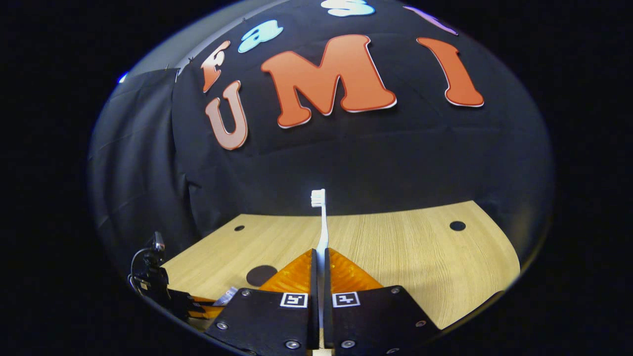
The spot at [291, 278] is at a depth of 0.089 m.
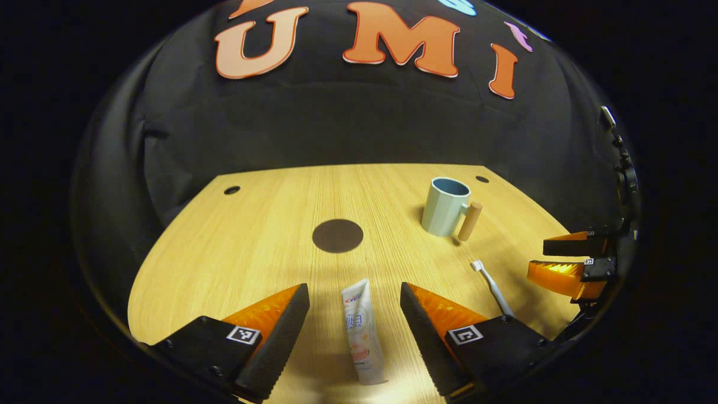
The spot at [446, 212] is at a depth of 0.275 m.
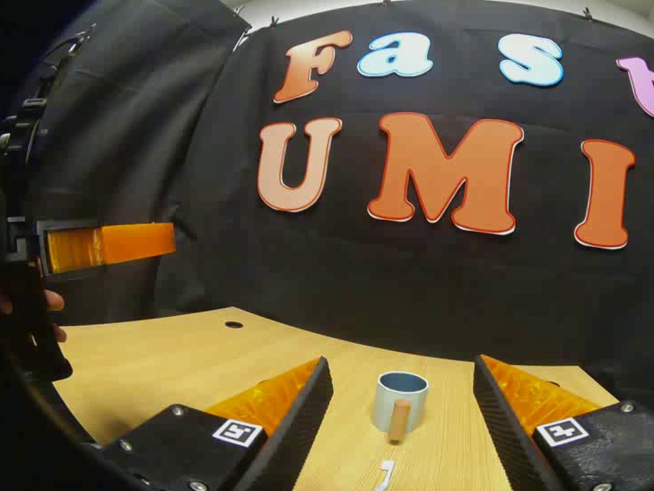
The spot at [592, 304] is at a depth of 0.428 m.
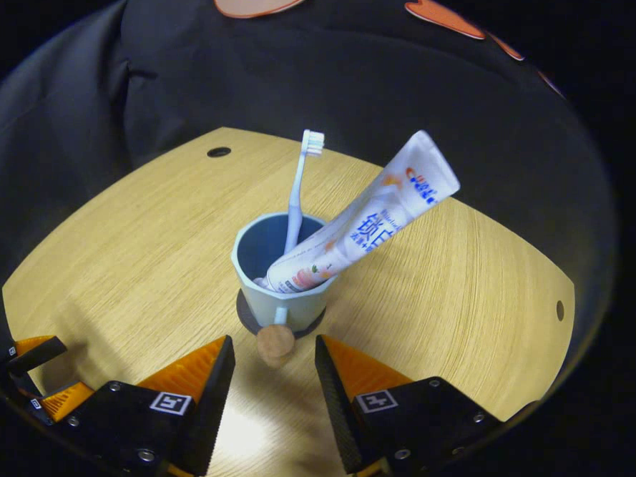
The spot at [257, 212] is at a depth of 0.333 m.
